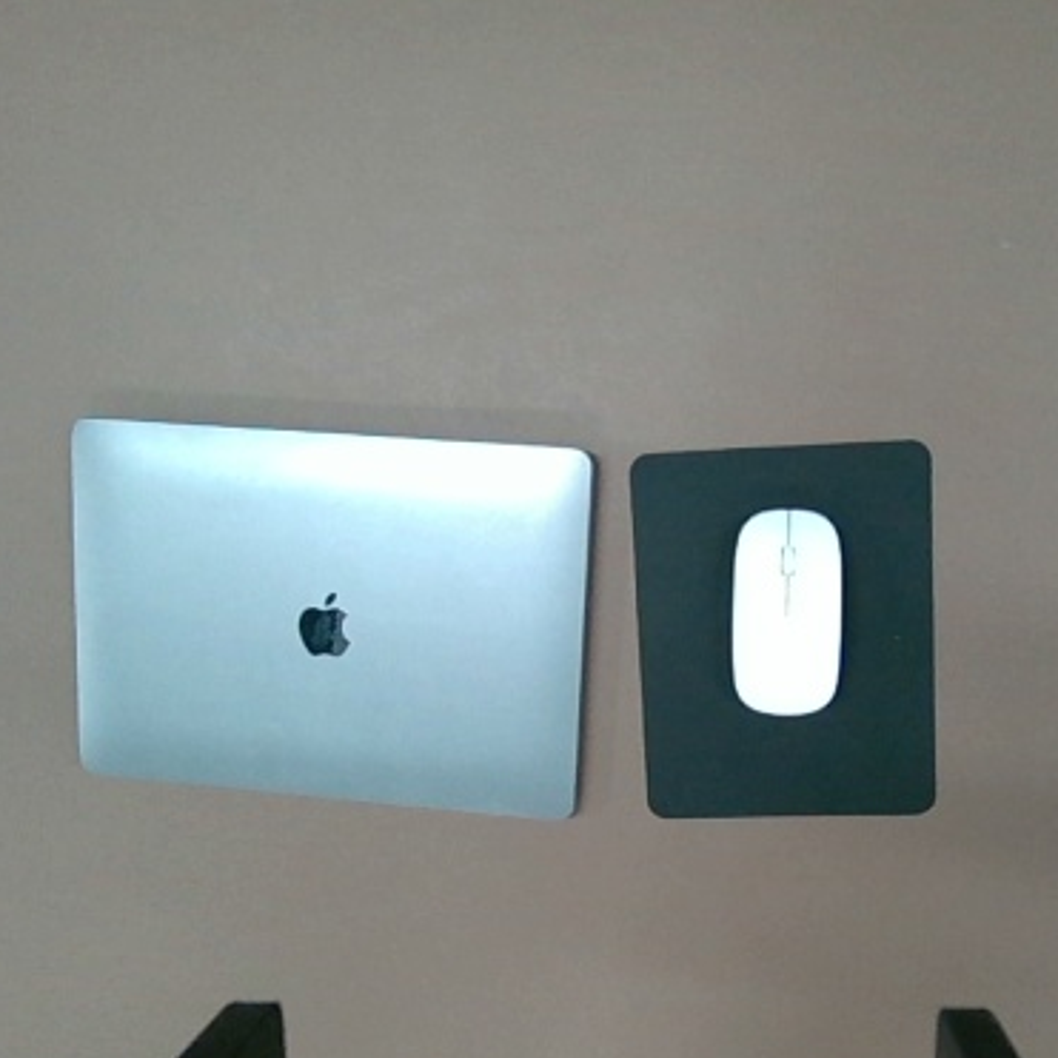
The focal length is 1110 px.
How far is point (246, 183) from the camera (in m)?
0.611
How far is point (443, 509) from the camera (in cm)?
61.7
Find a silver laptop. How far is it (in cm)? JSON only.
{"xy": [323, 614], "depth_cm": 63.4}
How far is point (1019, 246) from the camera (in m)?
0.580
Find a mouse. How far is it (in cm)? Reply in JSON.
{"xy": [788, 551], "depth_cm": 59.5}
